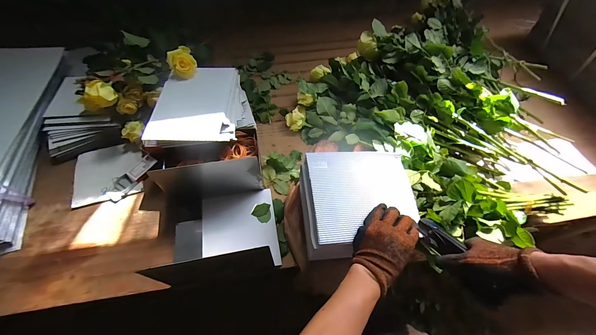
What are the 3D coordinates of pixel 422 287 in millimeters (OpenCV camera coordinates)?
(569, 546, 1160)

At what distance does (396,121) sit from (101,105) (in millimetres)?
677

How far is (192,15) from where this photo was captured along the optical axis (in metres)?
0.910

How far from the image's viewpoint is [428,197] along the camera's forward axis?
1.647 feet

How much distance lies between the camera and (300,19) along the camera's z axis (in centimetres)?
117.1

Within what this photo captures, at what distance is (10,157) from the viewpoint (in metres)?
0.575

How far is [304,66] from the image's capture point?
865mm

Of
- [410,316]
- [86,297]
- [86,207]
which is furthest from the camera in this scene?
[410,316]

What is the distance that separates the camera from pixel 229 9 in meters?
1.138

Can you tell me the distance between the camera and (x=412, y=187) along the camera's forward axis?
51.0 centimetres

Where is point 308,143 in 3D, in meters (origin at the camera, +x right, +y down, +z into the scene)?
(0.029, -0.066, 0.689)

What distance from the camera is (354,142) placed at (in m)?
0.666

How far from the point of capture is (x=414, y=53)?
27.05 inches

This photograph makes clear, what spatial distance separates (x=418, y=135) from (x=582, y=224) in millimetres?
1163

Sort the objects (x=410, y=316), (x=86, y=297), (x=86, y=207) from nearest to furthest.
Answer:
(x=86, y=297)
(x=86, y=207)
(x=410, y=316)

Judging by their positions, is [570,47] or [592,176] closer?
[592,176]

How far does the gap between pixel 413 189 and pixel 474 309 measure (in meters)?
1.055

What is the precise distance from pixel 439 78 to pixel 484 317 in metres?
1.138

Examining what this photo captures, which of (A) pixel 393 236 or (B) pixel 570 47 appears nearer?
(A) pixel 393 236

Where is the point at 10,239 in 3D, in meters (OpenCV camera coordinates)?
(-0.603, 0.151, 0.534)

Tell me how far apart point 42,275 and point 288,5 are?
1231 millimetres

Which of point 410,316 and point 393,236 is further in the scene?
point 410,316

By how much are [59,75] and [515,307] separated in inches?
76.37
